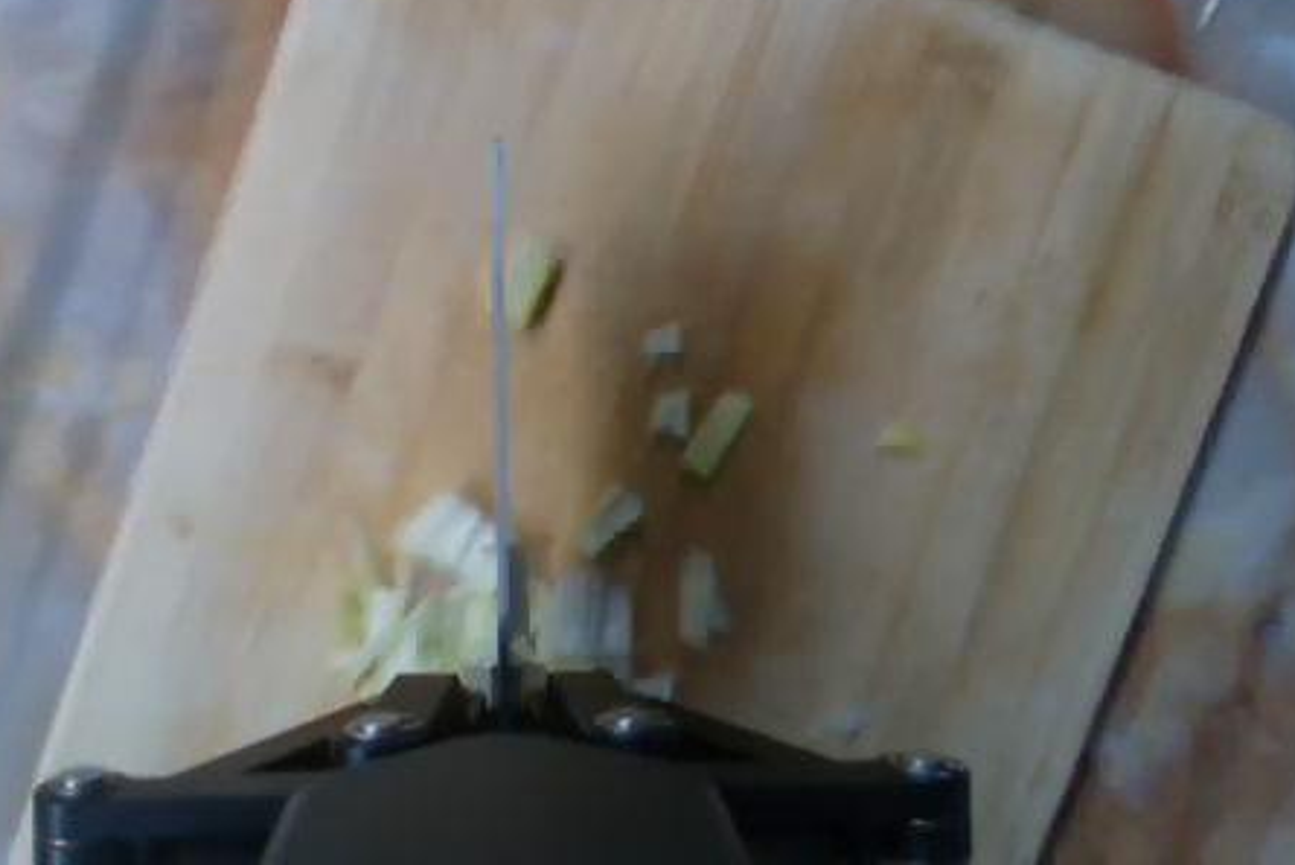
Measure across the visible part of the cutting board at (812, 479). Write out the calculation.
True size ~ 23.5 cm
Edges: (205, 276), (1141, 589)
Size in pixels = sqrt((1141 - 205)**2 + (589 - 276)**2) = 987 px
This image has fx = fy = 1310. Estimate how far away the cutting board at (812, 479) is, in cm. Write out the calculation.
Distance = focal length * true size / size in pixels = 1310 * 23.5 / 987 = 31.2 cm
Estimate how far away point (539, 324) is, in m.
0.303
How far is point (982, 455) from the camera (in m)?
0.314
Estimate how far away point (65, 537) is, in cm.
31.7
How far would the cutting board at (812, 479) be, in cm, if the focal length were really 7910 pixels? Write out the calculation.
Distance = focal length * true size / size in pixels = 7910 * 23.5 / 987 = 188.3 cm
